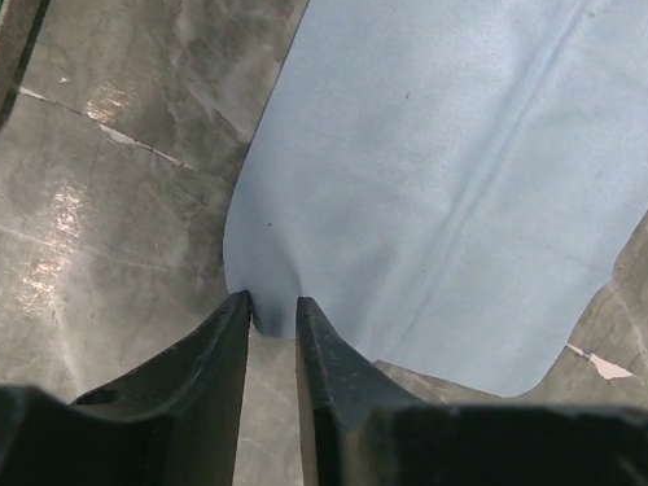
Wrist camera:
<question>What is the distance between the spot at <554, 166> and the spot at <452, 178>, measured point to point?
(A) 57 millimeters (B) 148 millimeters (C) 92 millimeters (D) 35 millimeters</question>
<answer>(D)</answer>
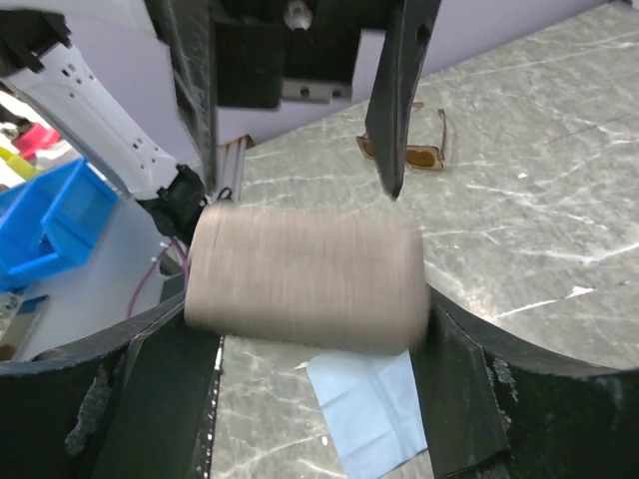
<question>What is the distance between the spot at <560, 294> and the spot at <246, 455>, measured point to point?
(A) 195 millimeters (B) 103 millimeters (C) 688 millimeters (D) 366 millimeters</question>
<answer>(D)</answer>
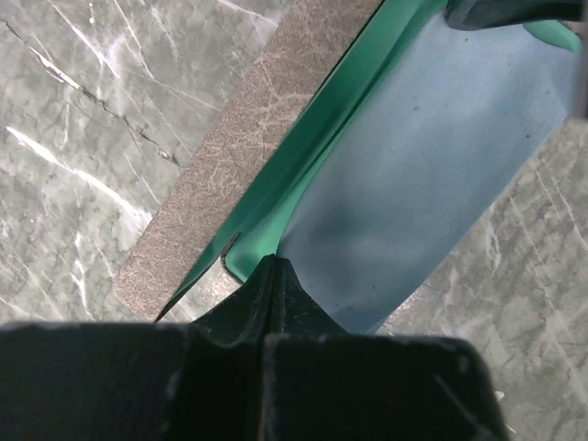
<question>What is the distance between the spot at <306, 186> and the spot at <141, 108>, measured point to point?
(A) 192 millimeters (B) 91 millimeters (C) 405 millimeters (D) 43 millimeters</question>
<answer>(B)</answer>
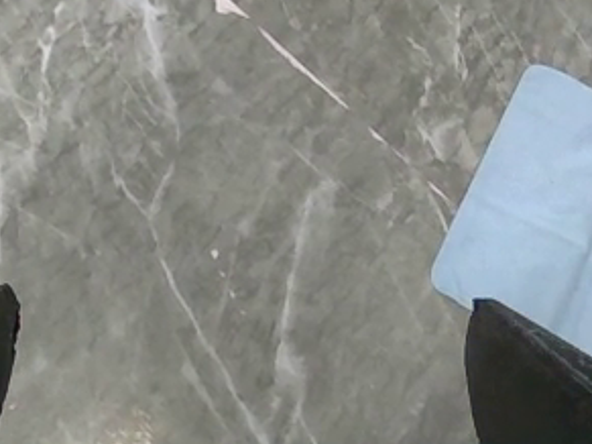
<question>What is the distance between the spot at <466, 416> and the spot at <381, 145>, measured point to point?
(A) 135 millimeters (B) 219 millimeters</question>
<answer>(A)</answer>
